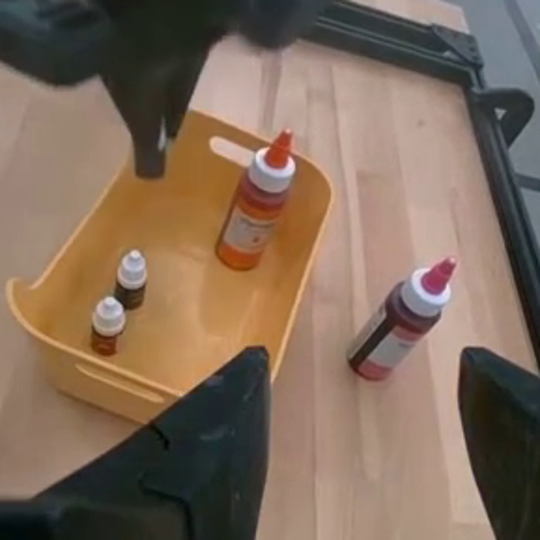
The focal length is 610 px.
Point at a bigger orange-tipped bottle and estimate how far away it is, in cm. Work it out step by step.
Pixel: (262, 195)
Opposite edges: (238, 190), (283, 208)
Size in pixels = √((283 - 238)² + (208 - 190)²) = 48 px
Real size ≈ 3.2 cm
Depth = focal length · real size / size in pixels = 610 · 3.2 / 48 = 40.7 cm
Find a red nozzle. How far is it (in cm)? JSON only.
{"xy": [440, 273], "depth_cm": 36.2}
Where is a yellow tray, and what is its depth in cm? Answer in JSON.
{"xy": [215, 311], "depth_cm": 42.0}
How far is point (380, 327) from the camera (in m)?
0.40
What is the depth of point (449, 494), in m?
0.40
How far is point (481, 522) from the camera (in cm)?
39.7
